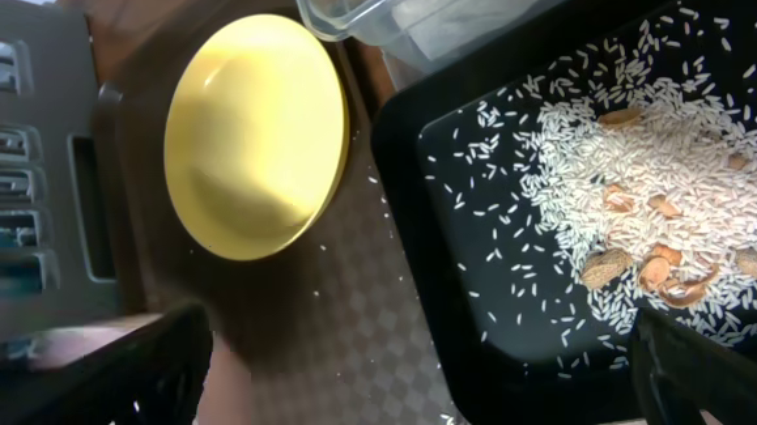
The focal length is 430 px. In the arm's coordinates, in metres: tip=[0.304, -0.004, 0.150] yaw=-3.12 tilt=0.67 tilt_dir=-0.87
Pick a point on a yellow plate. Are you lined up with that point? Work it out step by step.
Yellow plate: at (255, 131)
Where the gripper would land if lowered straight down: (542, 271)
Error right in the image: about -0.216 m
Error up in the image: about 0.095 m
Image right, in the arm's axes = (cos(yaw), sin(yaw)) = (cos(-3.12), sin(-3.12)) = (-1.000, -0.022)
Image up, in the arm's axes = (-sin(yaw), cos(yaw)) = (0.022, -1.000)
Move = error right * image right + error up * image up = -0.216 * (-1.000, -0.022) + 0.095 * (0.022, -1.000) = (0.218, -0.090) m
Goal = tip + move = (0.304, -0.004) + (0.218, -0.090) = (0.522, -0.094) m
Length of the move = sqrt(0.218^2 + (-0.090)^2) = 0.236 m
Lined up (within 0.02 m)? 0.236 >= 0.02, so no
